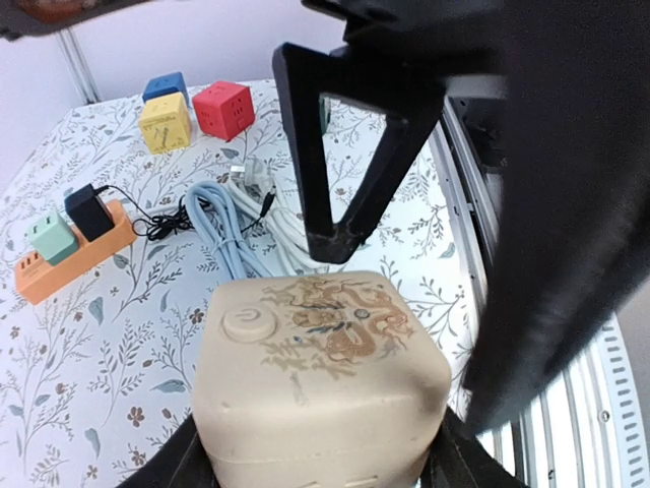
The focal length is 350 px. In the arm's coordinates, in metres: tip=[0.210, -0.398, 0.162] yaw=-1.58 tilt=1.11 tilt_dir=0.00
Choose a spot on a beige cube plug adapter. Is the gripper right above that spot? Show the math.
Beige cube plug adapter: pixel (323, 381)
Going straight down, the gripper lands at: (323, 418)
Error right in the picture ≈ 0.001 m
Error up in the picture ≈ 0.001 m
Picture right, in the arm's axes = (cos(yaw), sin(yaw)) = (cos(-1.58), sin(-1.58)) = (-0.009, -1.000)
Picture up, in the arm's axes = (-sin(yaw), cos(yaw)) = (1.000, -0.009)
Move = error right * picture right + error up * picture up = 0.001 * (-0.009, -1.000) + 0.001 * (1.000, -0.009) = (0.001, -0.001) m
Target = tip + move = (0.210, -0.398) + (0.001, -0.001) = (0.211, -0.399) m
Length of the move = sqrt(0.001^2 + (-0.001)^2) = 0.001 m
Lined up (within 0.02 m)? 0.001 < 0.02, so yes
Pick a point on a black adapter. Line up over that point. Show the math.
Black adapter: pixel (86, 208)
Going straight down, the gripper lands at: (323, 418)
Error right in the picture ≈ -0.233 m
Error up in the picture ≈ 0.184 m
Picture right, in the arm's axes = (cos(yaw), sin(yaw)) = (cos(-1.58), sin(-1.58)) = (-0.009, -1.000)
Picture up, in the arm's axes = (-sin(yaw), cos(yaw)) = (1.000, -0.009)
Move = error right * picture right + error up * picture up = -0.233 * (-0.009, -1.000) + 0.184 * (1.000, -0.009) = (0.186, 0.231) m
Target = tip + move = (0.210, -0.398) + (0.186, 0.231) = (0.396, -0.167) m
Length of the move = sqrt(0.186^2 + 0.231^2) = 0.297 m
Already lined up (within 0.02 m)? 0.297 >= 0.02, so no
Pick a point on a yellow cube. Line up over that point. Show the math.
Yellow cube: pixel (166, 126)
Going straight down, the gripper lands at: (323, 418)
Error right in the picture ≈ -0.213 m
Error up in the picture ≈ 0.361 m
Picture right, in the arm's axes = (cos(yaw), sin(yaw)) = (cos(-1.58), sin(-1.58)) = (-0.009, -1.000)
Picture up, in the arm's axes = (-sin(yaw), cos(yaw)) = (1.000, -0.009)
Move = error right * picture right + error up * picture up = -0.213 * (-0.009, -1.000) + 0.361 * (1.000, -0.009) = (0.363, 0.210) m
Target = tip + move = (0.210, -0.398) + (0.363, 0.210) = (0.573, -0.188) m
Length of the move = sqrt(0.363^2 + 0.210^2) = 0.419 m
Already lined up (within 0.02 m)? 0.419 >= 0.02, so no
